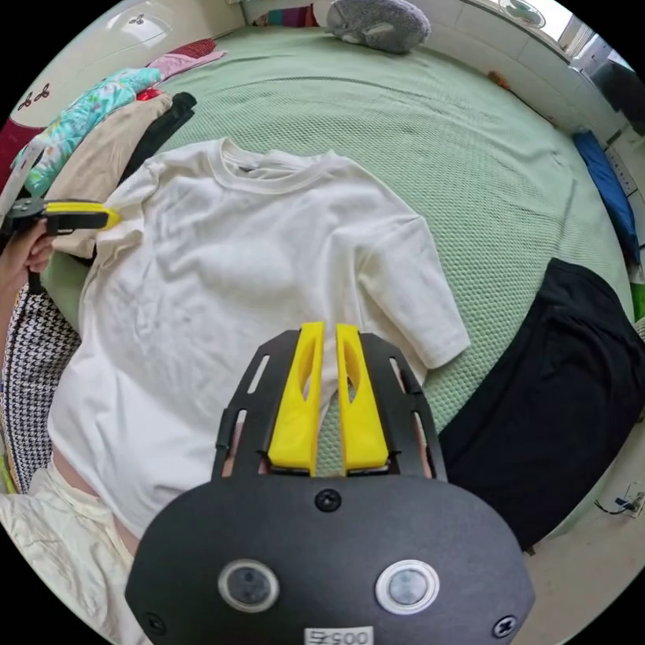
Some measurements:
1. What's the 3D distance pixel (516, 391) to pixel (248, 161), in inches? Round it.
That's roughly 17 inches.
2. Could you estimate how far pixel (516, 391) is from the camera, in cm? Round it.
Roughly 16 centimeters from the viewpoint.
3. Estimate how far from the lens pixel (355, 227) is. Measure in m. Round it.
I'd estimate 0.22 meters.
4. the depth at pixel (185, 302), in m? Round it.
I'd estimate 0.23 meters.
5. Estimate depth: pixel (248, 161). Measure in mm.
It's about 253 millimeters away.
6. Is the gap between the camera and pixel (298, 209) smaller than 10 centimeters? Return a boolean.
false
